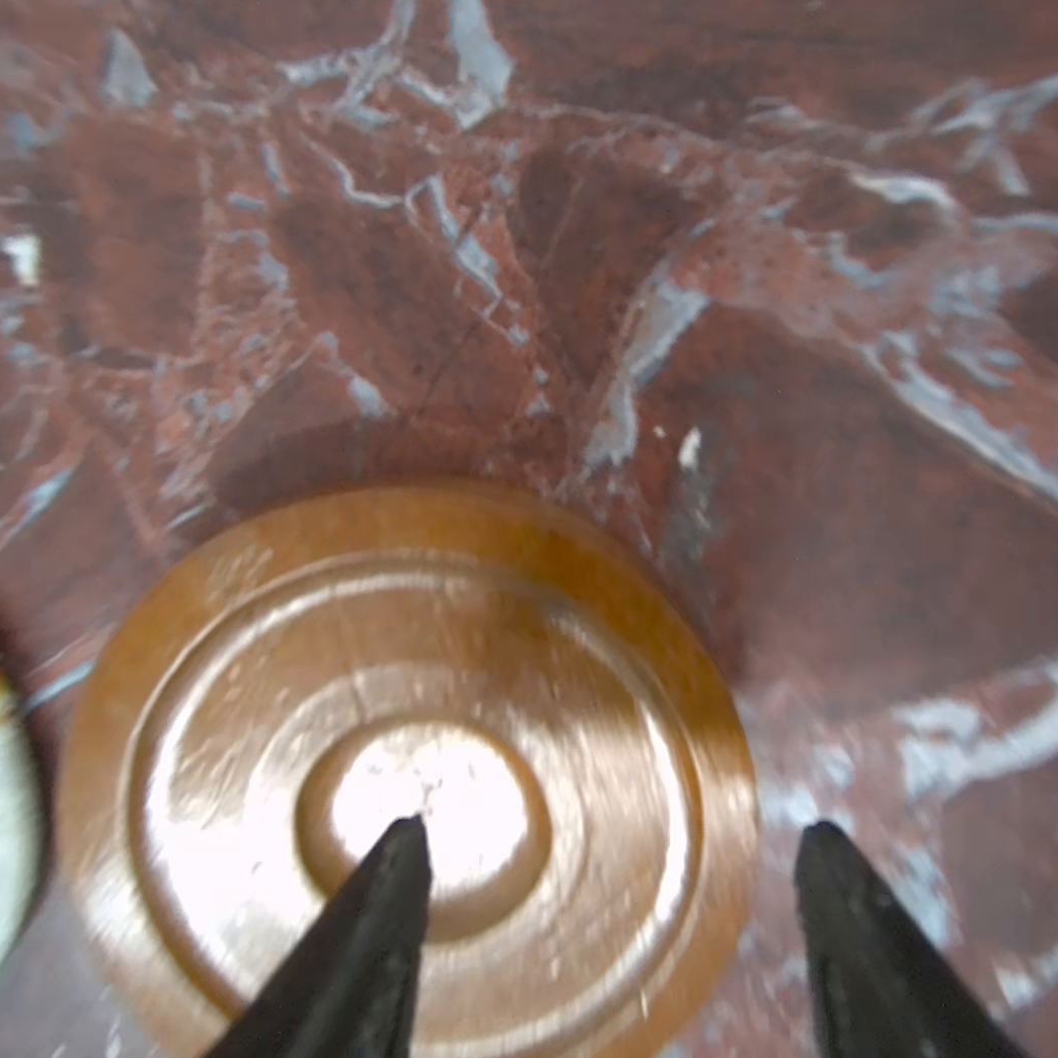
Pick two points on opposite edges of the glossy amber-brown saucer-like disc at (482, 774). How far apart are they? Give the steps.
True span ≈ 10.5 cm
Endpoints: (63, 774), (752, 774)
Apparent span = 752 − 63 = 689 px
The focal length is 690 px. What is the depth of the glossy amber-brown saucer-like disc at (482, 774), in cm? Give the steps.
Depth = focal length × true span ÷ apparent span = 690 × 10.5 ÷ 689 = 10.5 cm
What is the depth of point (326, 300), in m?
0.103
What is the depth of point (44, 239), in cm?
10.0
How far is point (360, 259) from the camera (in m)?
0.102
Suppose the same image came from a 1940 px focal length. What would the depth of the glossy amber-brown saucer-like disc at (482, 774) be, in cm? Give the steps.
Depth = focal length × true span ÷ apparent span = 1940 × 10.5 ÷ 689 = 29.6 cm
